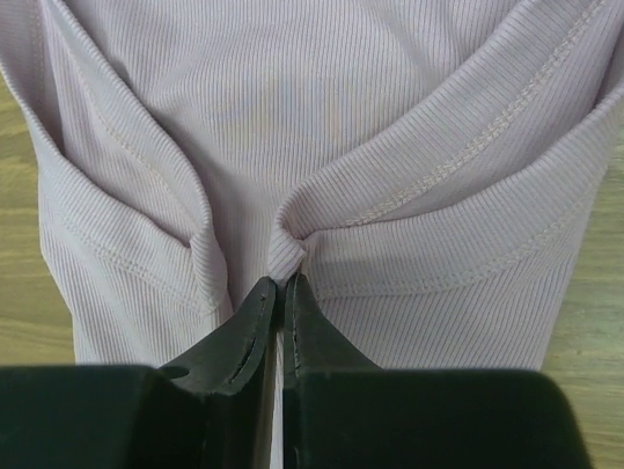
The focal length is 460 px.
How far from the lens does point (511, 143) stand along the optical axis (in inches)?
5.53

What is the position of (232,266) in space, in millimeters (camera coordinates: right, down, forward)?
(-31, 13, 179)

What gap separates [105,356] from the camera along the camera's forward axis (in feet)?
0.657

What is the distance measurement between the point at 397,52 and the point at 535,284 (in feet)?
0.280

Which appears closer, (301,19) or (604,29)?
(604,29)

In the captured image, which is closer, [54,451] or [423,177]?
[54,451]

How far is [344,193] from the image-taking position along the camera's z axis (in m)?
0.154

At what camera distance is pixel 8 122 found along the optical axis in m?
0.203

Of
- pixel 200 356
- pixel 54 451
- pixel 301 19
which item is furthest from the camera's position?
pixel 301 19

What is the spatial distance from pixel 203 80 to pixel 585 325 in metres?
0.152

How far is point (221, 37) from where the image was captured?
16.2 cm

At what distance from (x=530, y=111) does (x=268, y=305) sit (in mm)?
96

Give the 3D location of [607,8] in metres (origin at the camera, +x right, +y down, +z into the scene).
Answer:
(0.082, -0.063, 0.127)

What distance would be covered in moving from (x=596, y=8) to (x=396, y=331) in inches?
4.49

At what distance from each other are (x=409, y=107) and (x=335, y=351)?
3.63 inches

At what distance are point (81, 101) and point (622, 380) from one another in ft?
0.728

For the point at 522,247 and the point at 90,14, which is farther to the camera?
the point at 90,14

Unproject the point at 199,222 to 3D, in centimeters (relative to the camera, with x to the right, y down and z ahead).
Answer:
(-4.3, -0.4, 17.4)

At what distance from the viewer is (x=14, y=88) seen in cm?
17.5

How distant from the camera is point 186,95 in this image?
165mm

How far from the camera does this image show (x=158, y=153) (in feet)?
0.572

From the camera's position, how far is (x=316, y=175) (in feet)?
0.506

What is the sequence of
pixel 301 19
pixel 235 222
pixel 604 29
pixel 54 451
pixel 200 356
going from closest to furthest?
pixel 54 451, pixel 200 356, pixel 604 29, pixel 301 19, pixel 235 222
